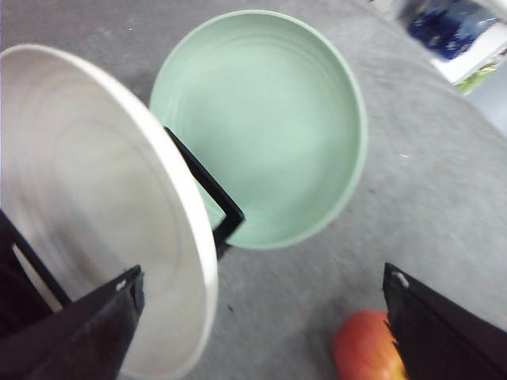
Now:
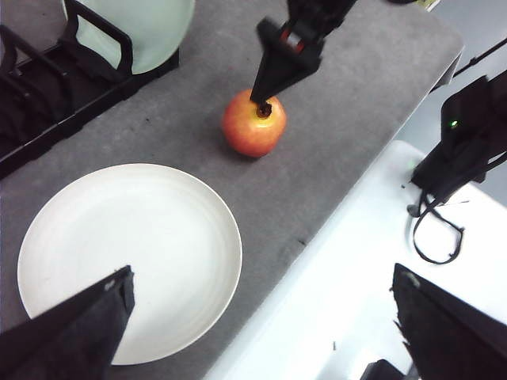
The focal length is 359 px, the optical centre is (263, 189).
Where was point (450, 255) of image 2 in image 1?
out of view
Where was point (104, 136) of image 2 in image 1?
hidden
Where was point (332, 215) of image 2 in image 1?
out of view
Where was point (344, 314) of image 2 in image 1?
out of view
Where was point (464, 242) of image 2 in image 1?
out of view
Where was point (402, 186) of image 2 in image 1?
out of view
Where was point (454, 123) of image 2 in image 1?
out of view
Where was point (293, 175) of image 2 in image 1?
out of view
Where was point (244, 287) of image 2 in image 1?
out of view
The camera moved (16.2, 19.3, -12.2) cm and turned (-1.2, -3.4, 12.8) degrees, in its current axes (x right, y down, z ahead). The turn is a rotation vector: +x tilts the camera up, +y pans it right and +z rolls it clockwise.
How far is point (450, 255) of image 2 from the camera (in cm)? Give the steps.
Same point in image 1: out of view, so can't triangulate
Depth by eye: about 45.4 cm
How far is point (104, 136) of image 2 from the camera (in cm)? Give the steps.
Same point in image 1: hidden, so can't triangulate
Depth by eye: about 43.6 cm
